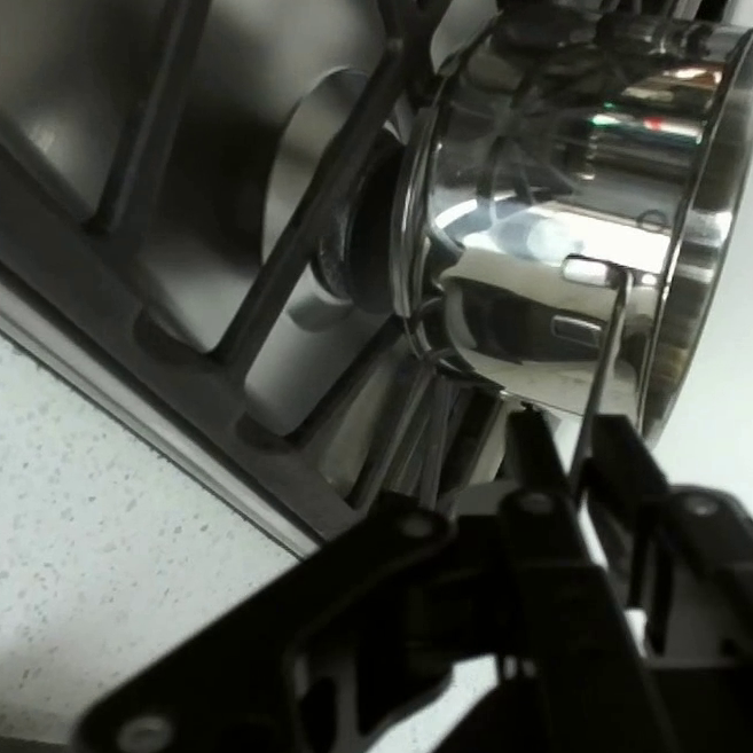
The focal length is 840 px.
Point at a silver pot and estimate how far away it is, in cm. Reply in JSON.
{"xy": [585, 131], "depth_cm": 29.2}
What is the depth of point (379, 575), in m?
0.108
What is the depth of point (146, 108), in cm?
19.2
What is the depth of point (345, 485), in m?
0.364
